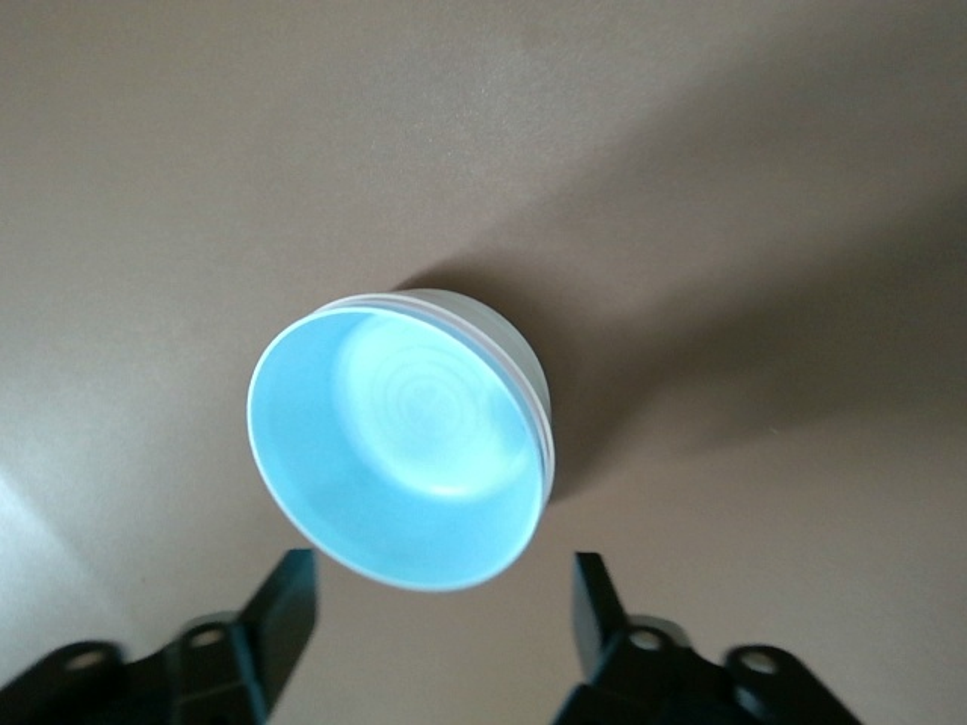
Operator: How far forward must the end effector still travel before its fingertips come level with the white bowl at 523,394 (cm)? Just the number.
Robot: 4.3
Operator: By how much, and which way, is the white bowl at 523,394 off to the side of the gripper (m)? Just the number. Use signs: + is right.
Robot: +0.024
